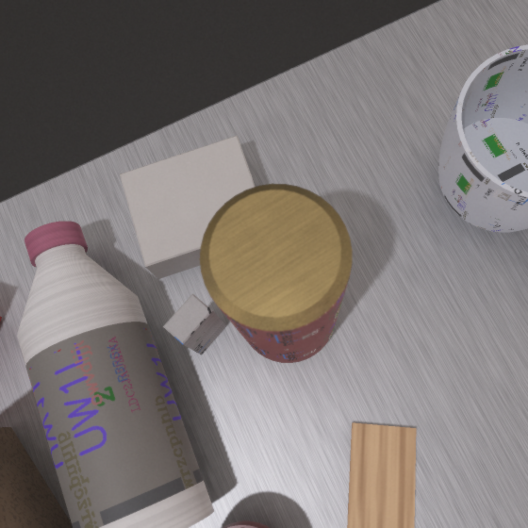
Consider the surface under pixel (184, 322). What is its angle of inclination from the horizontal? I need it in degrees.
0 deg

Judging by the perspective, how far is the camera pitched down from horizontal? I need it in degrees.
75 deg

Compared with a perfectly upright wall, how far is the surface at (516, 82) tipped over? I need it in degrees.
3 deg

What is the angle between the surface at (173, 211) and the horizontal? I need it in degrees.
0 deg

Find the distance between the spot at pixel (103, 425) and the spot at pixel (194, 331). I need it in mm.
58 mm

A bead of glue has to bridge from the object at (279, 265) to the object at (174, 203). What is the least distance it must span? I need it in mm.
18 mm

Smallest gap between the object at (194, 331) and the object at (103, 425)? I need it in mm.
11 mm

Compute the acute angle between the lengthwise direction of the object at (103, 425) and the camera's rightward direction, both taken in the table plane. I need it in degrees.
68 deg

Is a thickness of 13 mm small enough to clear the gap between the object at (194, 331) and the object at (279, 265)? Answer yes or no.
no

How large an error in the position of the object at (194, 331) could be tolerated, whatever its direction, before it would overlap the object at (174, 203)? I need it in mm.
27 mm

